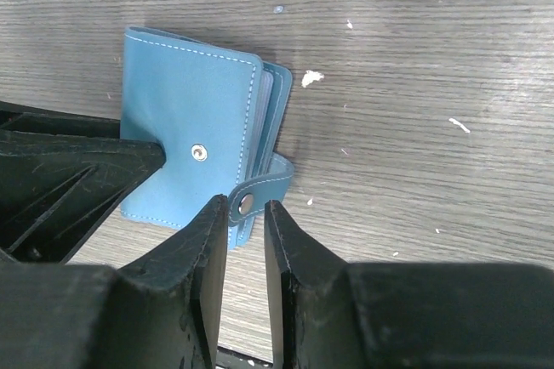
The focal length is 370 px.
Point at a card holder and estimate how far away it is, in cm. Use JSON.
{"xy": [206, 94], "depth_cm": 16.5}
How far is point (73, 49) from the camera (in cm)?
20.6
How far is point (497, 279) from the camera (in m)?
0.03
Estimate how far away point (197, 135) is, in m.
0.18
